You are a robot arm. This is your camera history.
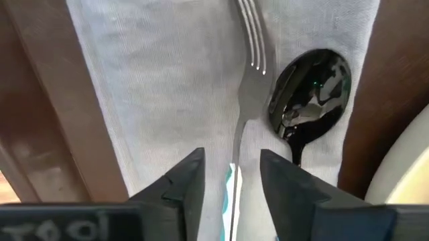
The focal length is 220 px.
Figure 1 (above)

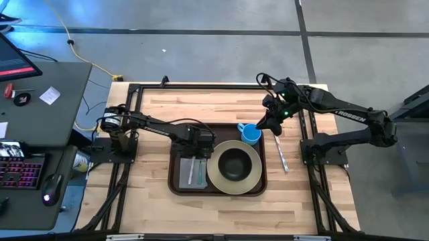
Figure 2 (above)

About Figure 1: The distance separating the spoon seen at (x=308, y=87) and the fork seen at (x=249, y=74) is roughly 1.1 inches.
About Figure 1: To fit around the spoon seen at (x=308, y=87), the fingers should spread 1.8 inches.
